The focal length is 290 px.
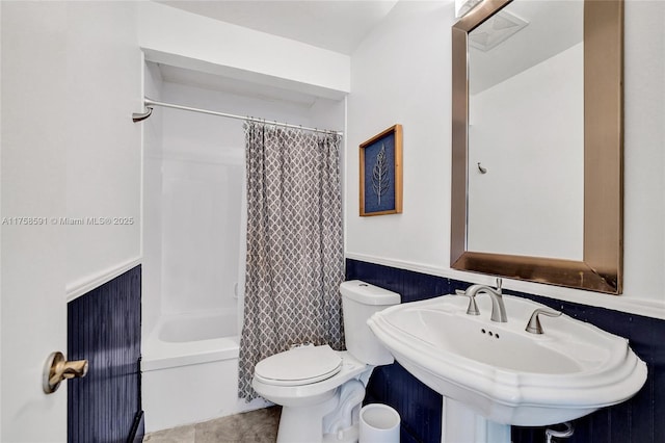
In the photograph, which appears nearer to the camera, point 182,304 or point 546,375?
point 546,375

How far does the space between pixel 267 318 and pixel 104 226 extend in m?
1.08

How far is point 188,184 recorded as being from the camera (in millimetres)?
2533

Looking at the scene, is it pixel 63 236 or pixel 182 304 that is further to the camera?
pixel 182 304

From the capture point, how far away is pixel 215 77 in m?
2.31

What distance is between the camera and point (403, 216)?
1504 millimetres

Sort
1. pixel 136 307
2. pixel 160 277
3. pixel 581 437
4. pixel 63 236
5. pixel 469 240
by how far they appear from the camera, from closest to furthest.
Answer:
pixel 63 236 < pixel 581 437 < pixel 469 240 < pixel 136 307 < pixel 160 277

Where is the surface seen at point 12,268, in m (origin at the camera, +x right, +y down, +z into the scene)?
(-0.43, 0.06, 0.39)

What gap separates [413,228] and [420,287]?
0.95 ft

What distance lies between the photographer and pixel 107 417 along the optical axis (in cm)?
106

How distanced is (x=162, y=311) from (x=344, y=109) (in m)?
2.24

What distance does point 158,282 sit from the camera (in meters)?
2.30

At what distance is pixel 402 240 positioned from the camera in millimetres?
1511

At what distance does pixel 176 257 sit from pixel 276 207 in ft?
4.08

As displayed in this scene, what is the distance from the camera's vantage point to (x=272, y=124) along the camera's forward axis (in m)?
1.91

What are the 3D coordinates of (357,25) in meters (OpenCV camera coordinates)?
(0.16, -1.21, 1.76)

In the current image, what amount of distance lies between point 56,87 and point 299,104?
99.3 inches

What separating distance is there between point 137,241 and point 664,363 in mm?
2026

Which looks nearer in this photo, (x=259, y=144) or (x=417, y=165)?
(x=417, y=165)

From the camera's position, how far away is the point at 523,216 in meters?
0.96

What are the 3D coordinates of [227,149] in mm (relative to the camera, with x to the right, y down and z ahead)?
(-987, -676, 2672)

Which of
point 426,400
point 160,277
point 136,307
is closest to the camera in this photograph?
point 426,400

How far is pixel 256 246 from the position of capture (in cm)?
184
